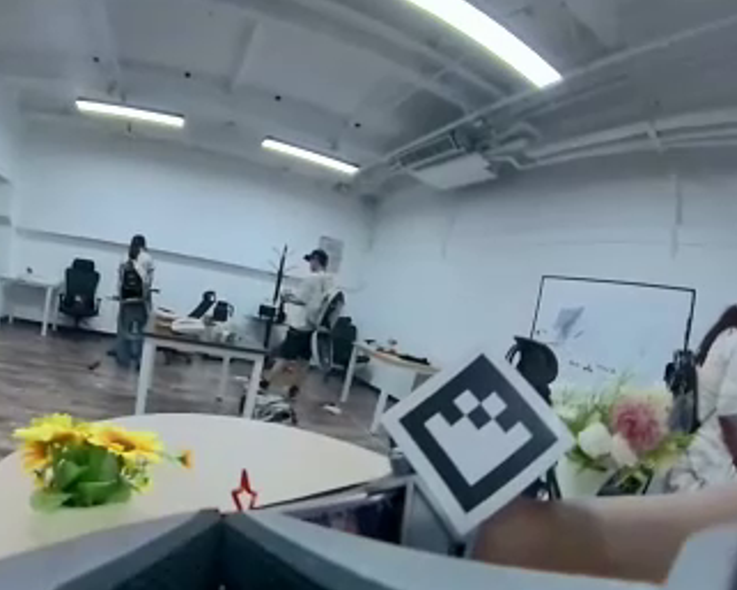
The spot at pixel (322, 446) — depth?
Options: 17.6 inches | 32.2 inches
32.2 inches

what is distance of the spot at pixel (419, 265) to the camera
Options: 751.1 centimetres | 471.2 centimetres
471.2 centimetres

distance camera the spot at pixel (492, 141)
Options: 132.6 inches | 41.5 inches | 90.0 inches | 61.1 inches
132.6 inches

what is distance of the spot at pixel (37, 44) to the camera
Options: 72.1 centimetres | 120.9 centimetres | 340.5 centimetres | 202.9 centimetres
202.9 centimetres

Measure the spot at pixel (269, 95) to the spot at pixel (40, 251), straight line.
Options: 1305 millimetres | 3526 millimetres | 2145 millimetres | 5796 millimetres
3526 millimetres

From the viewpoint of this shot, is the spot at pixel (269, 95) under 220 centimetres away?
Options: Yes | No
No

